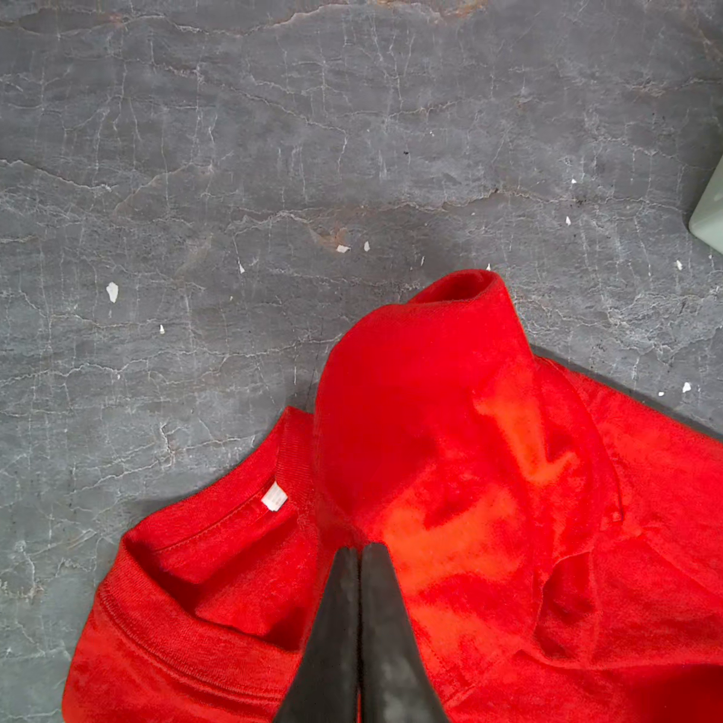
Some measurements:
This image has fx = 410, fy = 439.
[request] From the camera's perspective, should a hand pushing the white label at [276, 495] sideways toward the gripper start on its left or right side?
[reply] Left
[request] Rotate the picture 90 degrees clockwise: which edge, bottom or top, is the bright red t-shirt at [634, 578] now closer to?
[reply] Bottom
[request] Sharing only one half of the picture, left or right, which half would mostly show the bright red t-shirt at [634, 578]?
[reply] Right
